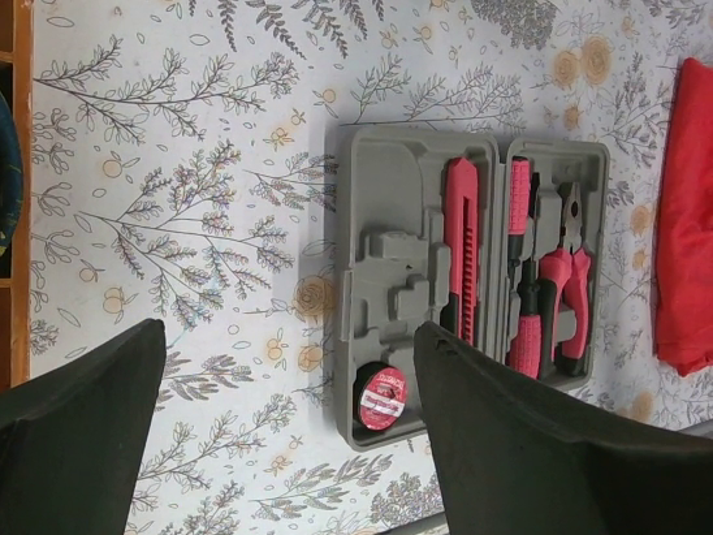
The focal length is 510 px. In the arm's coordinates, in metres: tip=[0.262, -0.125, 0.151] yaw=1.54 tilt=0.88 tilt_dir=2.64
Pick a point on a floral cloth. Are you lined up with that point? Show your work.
Floral cloth: pixel (199, 69)
Where the gripper would land if it went straight down: (164, 270)
Error right in the image ≈ 0.021 m
Error up in the image ≈ 0.106 m
Image right, in the arm's axes = (cos(yaw), sin(yaw)) = (cos(1.54), sin(1.54)) = (0.031, 1.000)
Image up, in the arm's axes = (-sin(yaw), cos(yaw)) = (-1.000, 0.031)
Move = error right · image right + error up · image up = 0.021 · (0.031, 1.000) + 0.106 · (-1.000, 0.031) = (-0.105, 0.024) m
Target = tip + move = (0.262, -0.125) + (-0.105, 0.024) = (0.157, -0.101) m
Length of the move = √((-0.105)² + 0.024²) = 0.108 m
Lined up (within 0.02 m)? 0.108 ≥ 0.02, so no
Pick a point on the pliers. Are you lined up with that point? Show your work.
Pliers: pixel (564, 270)
Where the gripper would land if it went straight down: (164, 270)
Error right in the image ≈ 0.301 m
Error up in the image ≈ -0.014 m
Image right, in the arm's axes = (cos(yaw), sin(yaw)) = (cos(1.54), sin(1.54)) = (0.031, 1.000)
Image up, in the arm's axes = (-sin(yaw), cos(yaw)) = (-1.000, 0.031)
Move = error right · image right + error up · image up = 0.301 · (0.031, 1.000) + (-0.014) · (-1.000, 0.031) = (0.023, 0.301) m
Target = tip + move = (0.262, -0.125) + (0.023, 0.301) = (0.285, 0.176) m
Length of the move = √(0.023² + 0.301²) = 0.302 m
Lined up (within 0.02 m)? 0.302 ≥ 0.02, so no
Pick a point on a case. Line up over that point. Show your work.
Case: pixel (393, 254)
Where the gripper would land if it went straight down: (164, 270)
Error right in the image ≈ 0.137 m
Error up in the image ≈ 0.005 m
Image right, in the arm's axes = (cos(yaw), sin(yaw)) = (cos(1.54), sin(1.54)) = (0.031, 1.000)
Image up, in the arm's axes = (-sin(yaw), cos(yaw)) = (-1.000, 0.031)
Move = error right · image right + error up · image up = 0.137 · (0.031, 1.000) + 0.005 · (-1.000, 0.031) = (-0.001, 0.137) m
Target = tip + move = (0.262, -0.125) + (-0.001, 0.137) = (0.261, 0.012) m
Length of the move = √((-0.001)² + 0.137²) = 0.137 m
Already lined up (within 0.02 m)? 0.137 ≥ 0.02, so no
